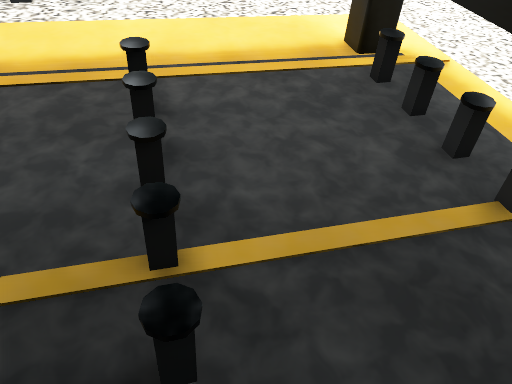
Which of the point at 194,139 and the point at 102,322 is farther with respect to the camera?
the point at 194,139

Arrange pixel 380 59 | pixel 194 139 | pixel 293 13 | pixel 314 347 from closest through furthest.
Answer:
pixel 314 347, pixel 194 139, pixel 380 59, pixel 293 13

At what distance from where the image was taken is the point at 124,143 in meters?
0.75

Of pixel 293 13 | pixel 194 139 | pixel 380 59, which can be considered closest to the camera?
pixel 194 139

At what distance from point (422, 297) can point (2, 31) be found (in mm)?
1162

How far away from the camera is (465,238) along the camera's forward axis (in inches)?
24.57

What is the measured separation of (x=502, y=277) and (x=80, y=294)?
54.3 centimetres

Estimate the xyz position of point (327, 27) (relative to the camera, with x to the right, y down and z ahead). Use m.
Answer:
(0.213, -0.491, 1.275)

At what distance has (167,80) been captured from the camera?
936 millimetres

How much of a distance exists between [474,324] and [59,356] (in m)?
0.47

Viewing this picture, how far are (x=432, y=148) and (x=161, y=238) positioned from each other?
0.55 metres

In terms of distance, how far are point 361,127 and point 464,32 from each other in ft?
2.66

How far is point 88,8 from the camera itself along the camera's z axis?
1321 mm

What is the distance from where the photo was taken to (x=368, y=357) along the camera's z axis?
472 mm

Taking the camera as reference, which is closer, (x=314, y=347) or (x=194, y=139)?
(x=314, y=347)

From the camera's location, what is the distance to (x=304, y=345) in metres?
0.48

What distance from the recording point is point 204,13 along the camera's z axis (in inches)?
53.35

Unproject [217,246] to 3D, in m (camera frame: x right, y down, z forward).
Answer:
(-0.052, 0.073, 0.574)

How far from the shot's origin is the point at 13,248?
55.6 cm

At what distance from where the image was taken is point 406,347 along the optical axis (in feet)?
1.59

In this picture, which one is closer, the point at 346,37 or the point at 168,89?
the point at 168,89

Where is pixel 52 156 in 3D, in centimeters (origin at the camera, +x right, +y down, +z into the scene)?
(-33.7, -5.9, 70.7)

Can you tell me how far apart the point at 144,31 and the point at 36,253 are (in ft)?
2.61
